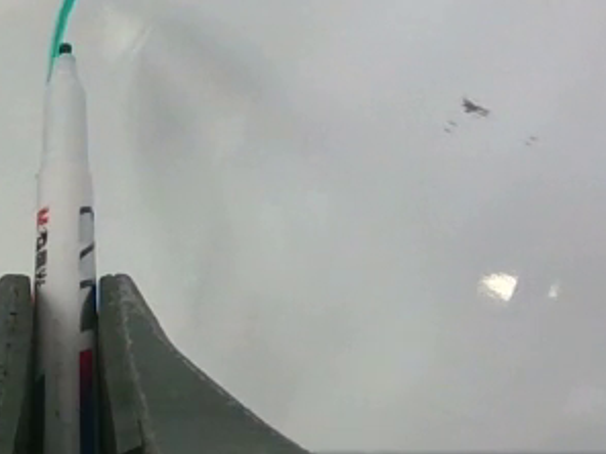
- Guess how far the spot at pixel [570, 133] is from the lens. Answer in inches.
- 7.8 in.
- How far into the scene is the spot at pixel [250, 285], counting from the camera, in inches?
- 9.0 in.
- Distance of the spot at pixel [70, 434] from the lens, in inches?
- 4.3 in.
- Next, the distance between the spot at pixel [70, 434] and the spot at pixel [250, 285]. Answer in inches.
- 4.8 in.
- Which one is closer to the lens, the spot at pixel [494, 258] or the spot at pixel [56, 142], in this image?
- The spot at pixel [56, 142].
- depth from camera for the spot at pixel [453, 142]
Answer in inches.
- 8.0 in.
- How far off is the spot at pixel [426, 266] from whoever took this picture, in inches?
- 8.6 in.
